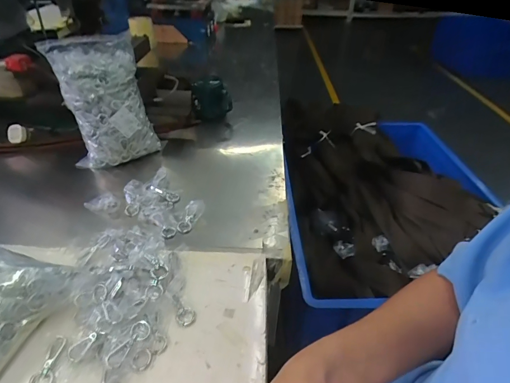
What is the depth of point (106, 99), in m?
0.59
